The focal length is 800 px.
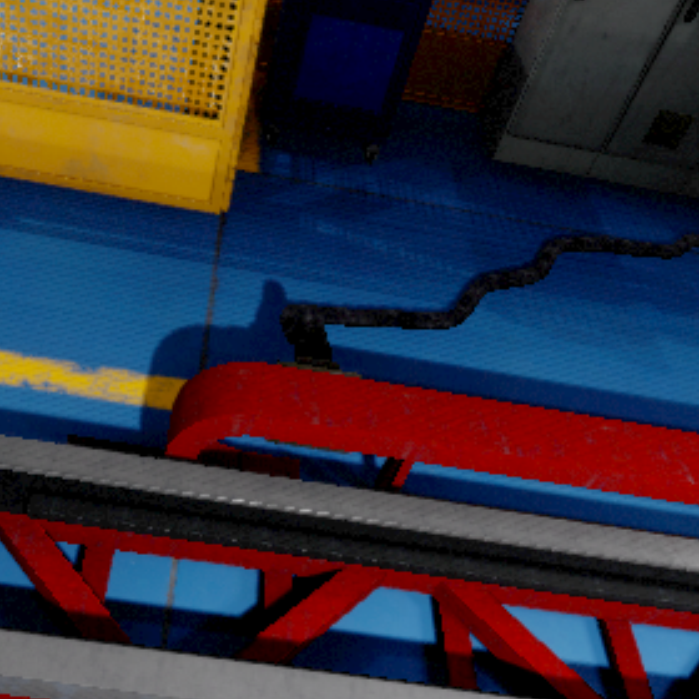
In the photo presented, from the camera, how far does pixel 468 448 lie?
9.29 ft

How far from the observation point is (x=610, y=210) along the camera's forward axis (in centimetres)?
576

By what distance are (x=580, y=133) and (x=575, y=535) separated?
11.8ft

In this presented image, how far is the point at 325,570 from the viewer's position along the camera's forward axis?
2.87 meters

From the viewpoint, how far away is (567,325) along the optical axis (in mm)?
4626

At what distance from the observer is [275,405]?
2.73 m

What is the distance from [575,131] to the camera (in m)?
5.77

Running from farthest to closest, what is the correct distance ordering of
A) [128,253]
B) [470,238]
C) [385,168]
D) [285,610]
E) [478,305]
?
[385,168]
[470,238]
[478,305]
[128,253]
[285,610]

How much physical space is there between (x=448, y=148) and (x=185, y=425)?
378 centimetres

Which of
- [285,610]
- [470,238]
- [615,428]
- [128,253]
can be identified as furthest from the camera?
[470,238]

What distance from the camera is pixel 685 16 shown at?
17.4 feet

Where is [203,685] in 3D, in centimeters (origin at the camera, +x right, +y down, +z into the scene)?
(-42, 95, 217)

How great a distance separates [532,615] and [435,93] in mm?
4357

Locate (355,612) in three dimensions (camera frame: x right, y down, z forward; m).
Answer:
(0.01, 0.97, 2.92)

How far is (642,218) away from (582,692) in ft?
12.6

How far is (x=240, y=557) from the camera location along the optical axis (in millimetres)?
2802

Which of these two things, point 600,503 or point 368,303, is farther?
point 368,303

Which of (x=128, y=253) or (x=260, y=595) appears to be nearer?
(x=260, y=595)

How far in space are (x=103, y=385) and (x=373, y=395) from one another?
1259mm

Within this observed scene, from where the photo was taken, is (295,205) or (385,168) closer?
(295,205)

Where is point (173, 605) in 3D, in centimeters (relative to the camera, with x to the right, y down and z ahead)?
(-63, 91, 273)

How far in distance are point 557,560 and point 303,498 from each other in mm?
991

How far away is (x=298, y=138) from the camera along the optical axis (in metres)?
5.46
